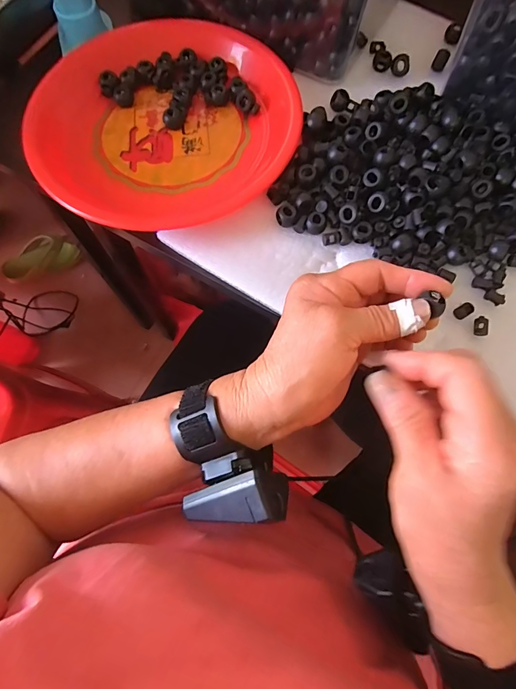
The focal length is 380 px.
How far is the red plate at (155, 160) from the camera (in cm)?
33.8
